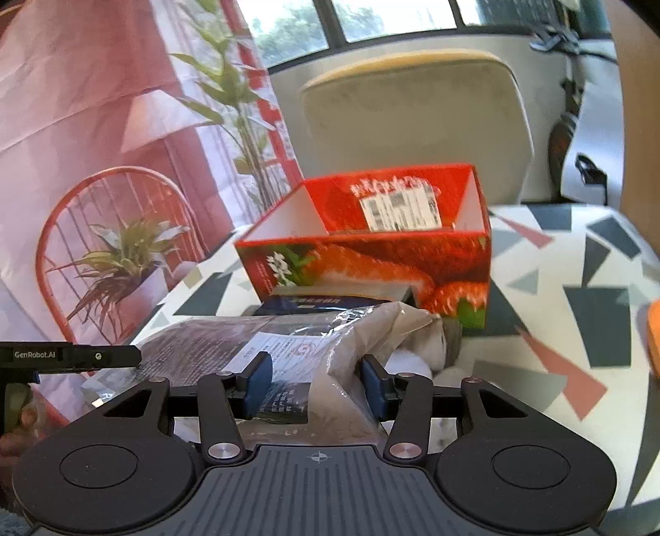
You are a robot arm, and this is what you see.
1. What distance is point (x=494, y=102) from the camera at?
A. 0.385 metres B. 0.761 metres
A
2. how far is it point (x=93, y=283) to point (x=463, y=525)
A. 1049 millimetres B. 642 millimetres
B
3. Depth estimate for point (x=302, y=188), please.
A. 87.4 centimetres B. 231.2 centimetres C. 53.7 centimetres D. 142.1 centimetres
C
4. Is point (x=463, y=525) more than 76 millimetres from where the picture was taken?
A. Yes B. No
B
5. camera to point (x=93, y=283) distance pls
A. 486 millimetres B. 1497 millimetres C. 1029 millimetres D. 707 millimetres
A
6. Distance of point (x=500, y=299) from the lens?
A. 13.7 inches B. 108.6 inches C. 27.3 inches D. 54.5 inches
A
